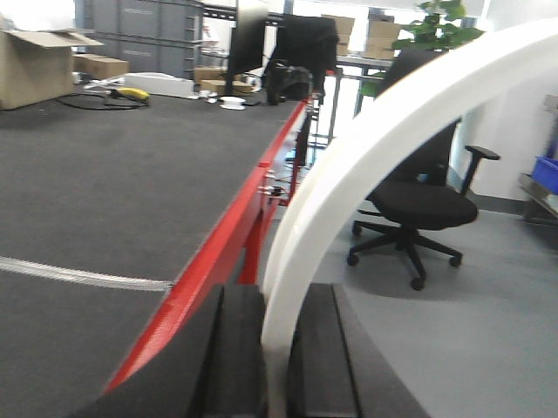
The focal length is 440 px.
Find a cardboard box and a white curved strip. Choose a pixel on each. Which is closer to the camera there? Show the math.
Cardboard box: at (36, 58), depth: about 150.8 cm
White curved strip: at (452, 84), depth: about 8.3 cm
Depths: 8.3 < 150.8
Closer: white curved strip
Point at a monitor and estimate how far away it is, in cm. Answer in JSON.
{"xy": [248, 34], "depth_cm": 195.2}
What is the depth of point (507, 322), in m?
1.868
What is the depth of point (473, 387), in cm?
150.3
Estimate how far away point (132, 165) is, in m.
1.090
